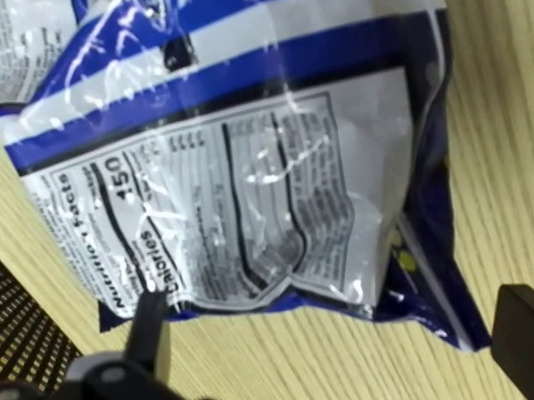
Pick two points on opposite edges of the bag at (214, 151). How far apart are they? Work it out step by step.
True size ≈ 12.1 cm
Endpoints: (7, 151), (446, 151)
Size in pixels = 446 - 7 = 439 px
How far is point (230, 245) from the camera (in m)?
0.15
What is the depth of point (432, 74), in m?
0.13
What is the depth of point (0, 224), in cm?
25.5
